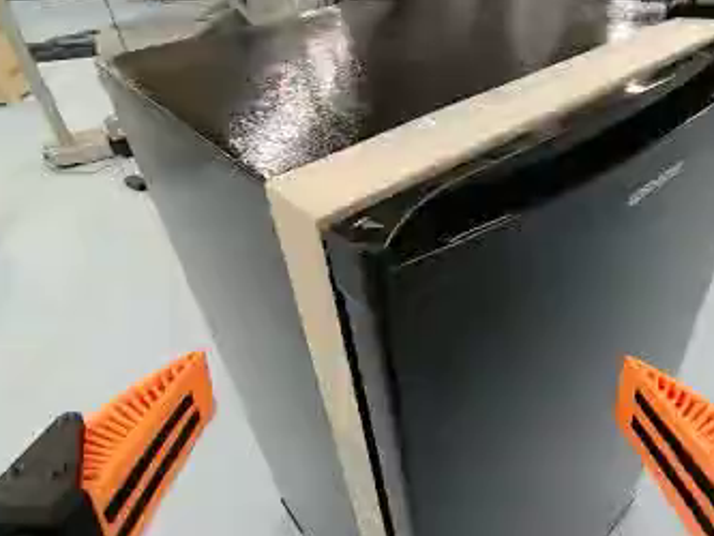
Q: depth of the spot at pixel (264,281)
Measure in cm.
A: 34.9
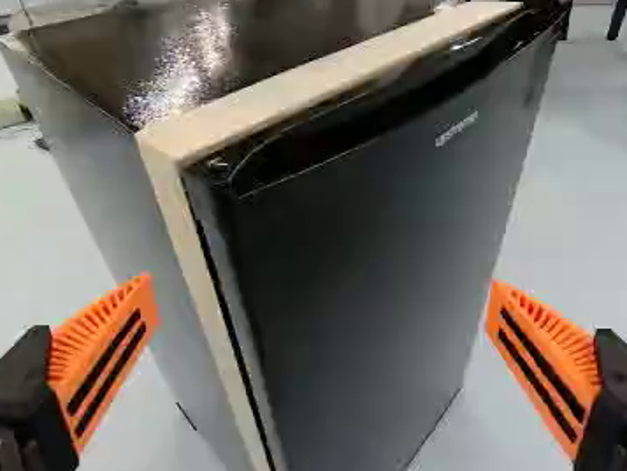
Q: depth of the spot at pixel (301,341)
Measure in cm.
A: 34.1
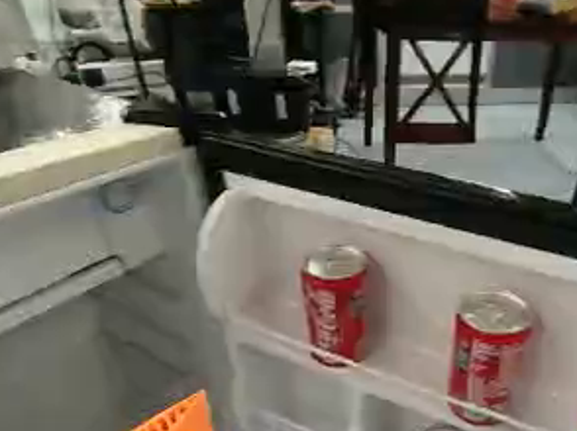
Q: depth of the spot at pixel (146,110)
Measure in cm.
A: 50.5
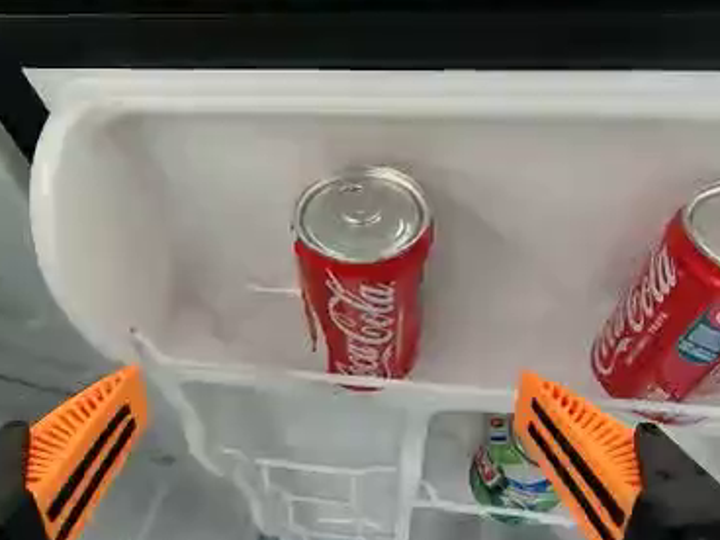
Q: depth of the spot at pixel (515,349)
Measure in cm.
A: 24.5
